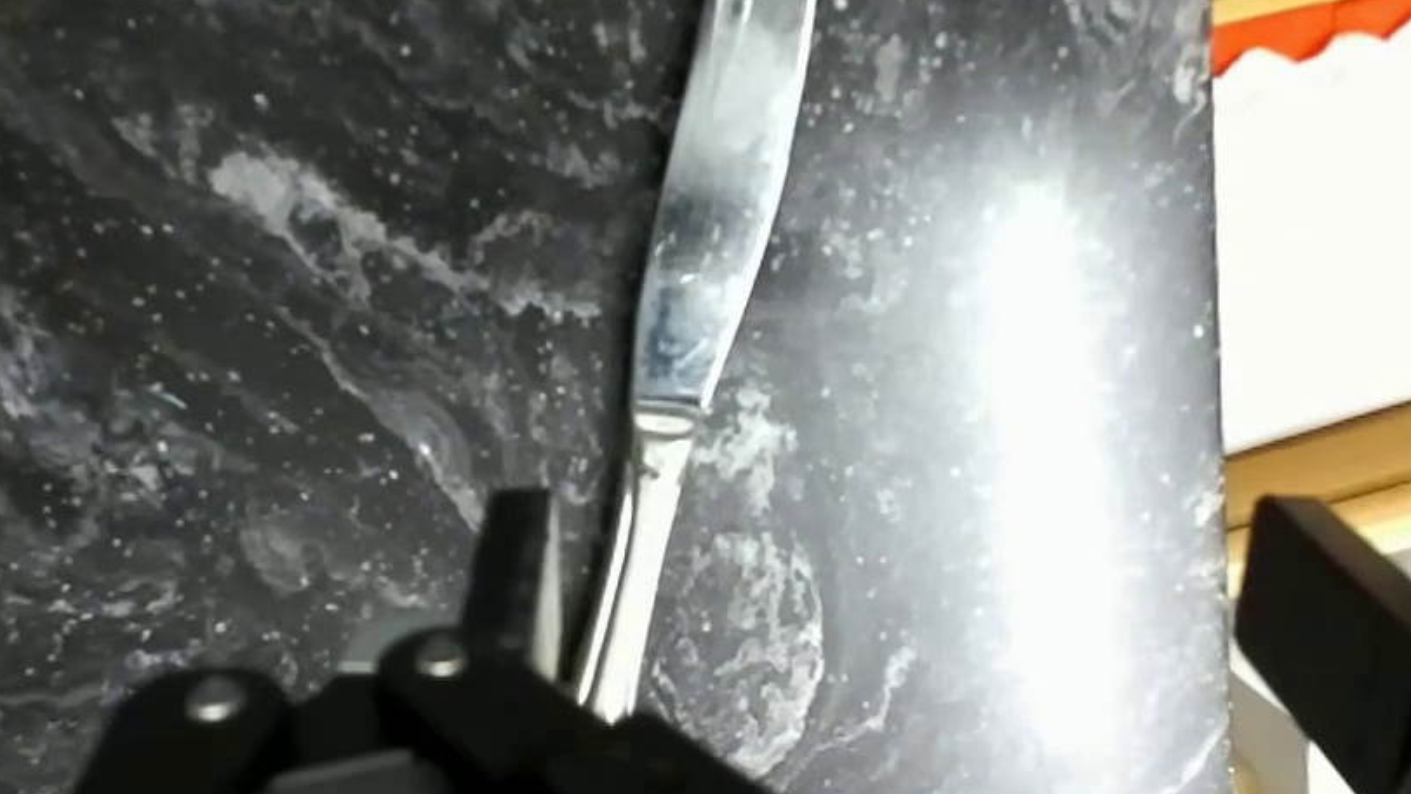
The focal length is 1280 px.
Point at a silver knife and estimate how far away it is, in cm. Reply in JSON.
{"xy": [731, 136], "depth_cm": 21.7}
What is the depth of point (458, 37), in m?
0.209
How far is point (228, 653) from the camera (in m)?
0.233
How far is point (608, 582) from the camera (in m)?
0.239
